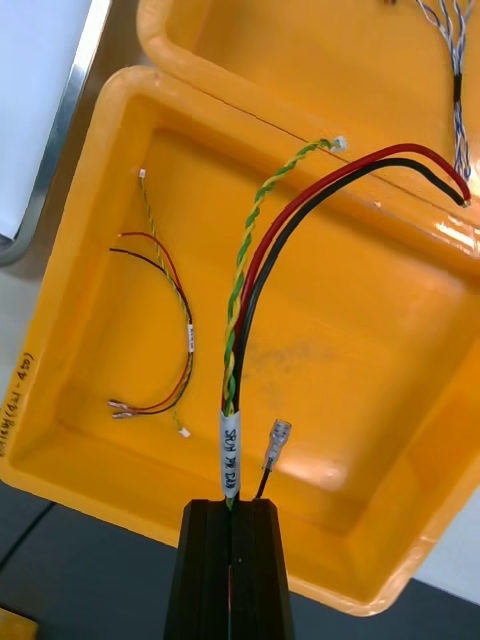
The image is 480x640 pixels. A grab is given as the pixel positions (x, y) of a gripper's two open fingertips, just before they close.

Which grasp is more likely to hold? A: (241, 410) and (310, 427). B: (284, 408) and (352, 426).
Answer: A

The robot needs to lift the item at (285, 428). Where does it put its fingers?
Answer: [[251, 443], [285, 449]]

